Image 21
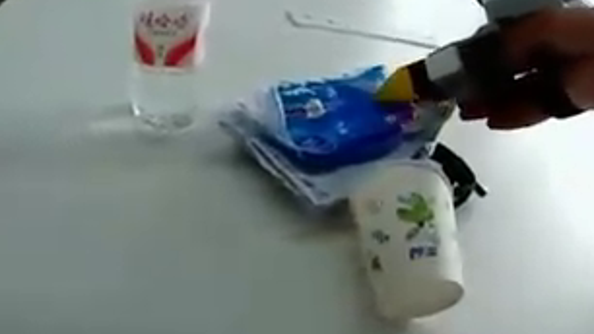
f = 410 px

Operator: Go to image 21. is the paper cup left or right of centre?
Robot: Right.
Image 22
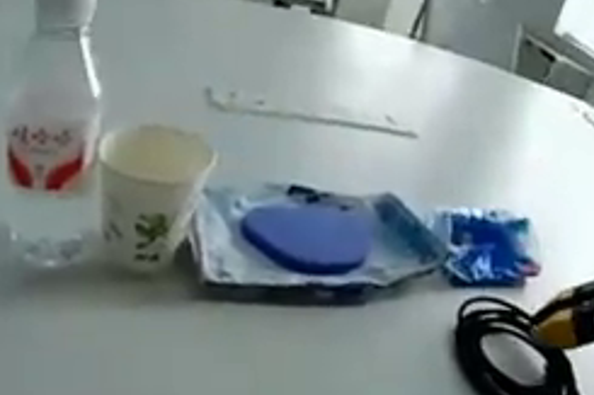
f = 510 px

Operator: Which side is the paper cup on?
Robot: Left.
